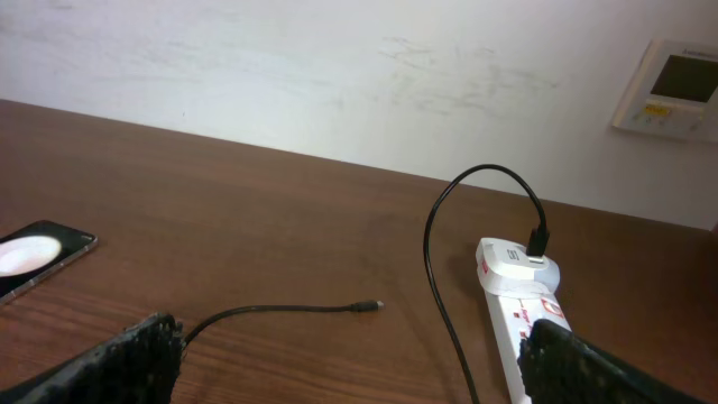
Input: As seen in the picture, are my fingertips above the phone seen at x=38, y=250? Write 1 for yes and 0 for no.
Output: 0.
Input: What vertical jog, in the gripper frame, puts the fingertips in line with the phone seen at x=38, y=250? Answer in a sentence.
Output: The up/down offset of the phone seen at x=38, y=250 from the tool axis, in the gripper's own frame, is 10.9 cm down.
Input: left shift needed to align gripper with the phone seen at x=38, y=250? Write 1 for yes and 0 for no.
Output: 1
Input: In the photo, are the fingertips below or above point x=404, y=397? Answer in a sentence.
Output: The fingertips appear above point x=404, y=397 in the photo.
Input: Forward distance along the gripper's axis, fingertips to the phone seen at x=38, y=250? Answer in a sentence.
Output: Along the tool axis, the phone seen at x=38, y=250 sits beyond the tool tip by 21.0 cm.
